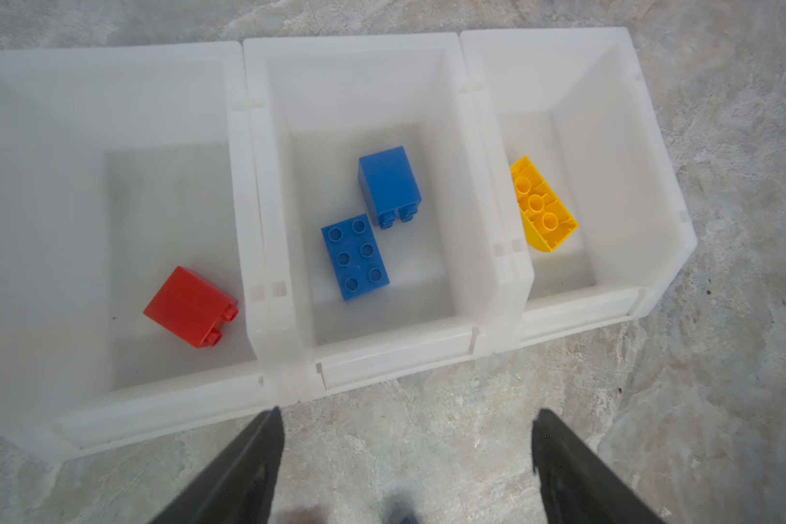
Input: If the image were spun half a turn in its own plane, would the blue lego at (x=386, y=177) lie to the right or left of the yellow curved plastic brick at (x=548, y=219)?
Output: Right.
Input: Say the red lego at (x=189, y=307) is blown leftward. Does it drift toward the edge or the middle of the image?
Output: The edge.
Input: If a divider were set up midway between the yellow curved plastic brick at (x=548, y=219) and the blue lego at (x=386, y=177), which compartment would the blue lego at (x=386, y=177) end up in, from the camera's view: left or right?
Output: Left.
Input: If y counts upward from the bottom of the image, does max(y of the yellow curved plastic brick at (x=548, y=219), y of the red lego at (x=189, y=307)) equal the y of the yellow curved plastic brick at (x=548, y=219)?
Output: Yes.
